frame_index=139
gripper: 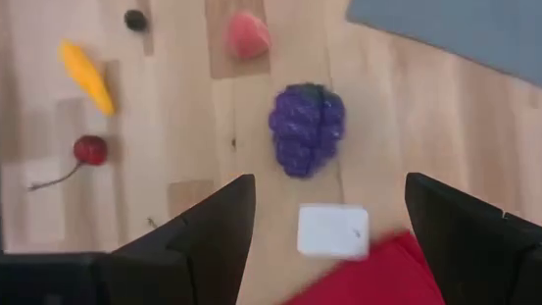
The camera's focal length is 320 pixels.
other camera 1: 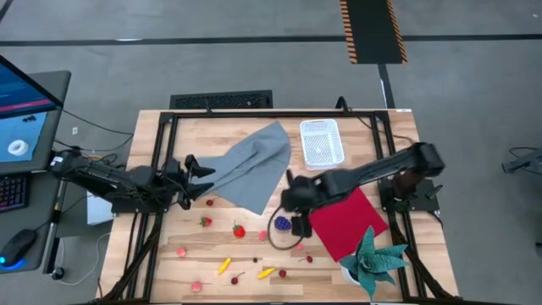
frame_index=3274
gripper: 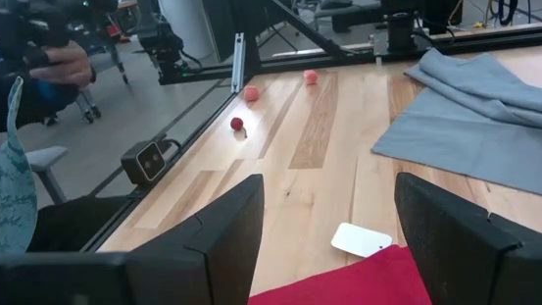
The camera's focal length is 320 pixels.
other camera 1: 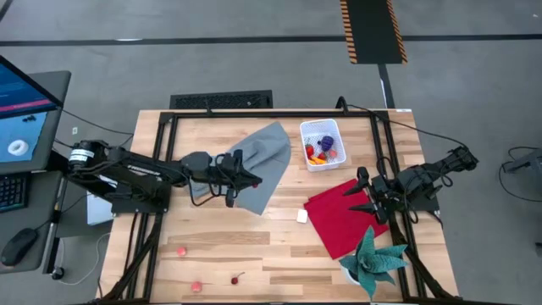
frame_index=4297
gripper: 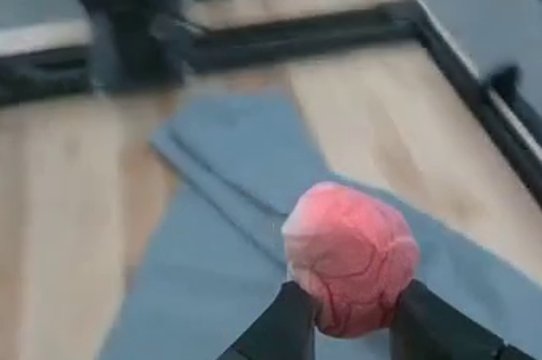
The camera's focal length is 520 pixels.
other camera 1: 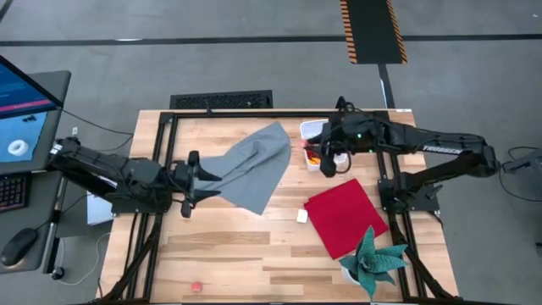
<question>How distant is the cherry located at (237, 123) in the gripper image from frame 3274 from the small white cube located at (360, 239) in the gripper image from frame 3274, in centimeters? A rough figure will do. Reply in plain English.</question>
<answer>Around 32 centimetres.</answer>
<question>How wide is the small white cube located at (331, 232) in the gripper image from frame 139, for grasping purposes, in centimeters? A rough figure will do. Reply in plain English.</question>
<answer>It's about 5 centimetres across.</answer>
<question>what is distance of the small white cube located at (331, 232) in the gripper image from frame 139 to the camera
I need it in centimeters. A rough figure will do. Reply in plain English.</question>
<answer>Maybe 22 centimetres.</answer>
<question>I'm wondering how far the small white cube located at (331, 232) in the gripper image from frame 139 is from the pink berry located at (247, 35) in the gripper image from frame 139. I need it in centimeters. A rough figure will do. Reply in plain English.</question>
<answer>My estimate is 15 centimetres.</answer>
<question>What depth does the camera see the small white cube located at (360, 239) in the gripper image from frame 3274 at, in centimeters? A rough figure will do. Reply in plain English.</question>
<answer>Depth: 29 centimetres.</answer>
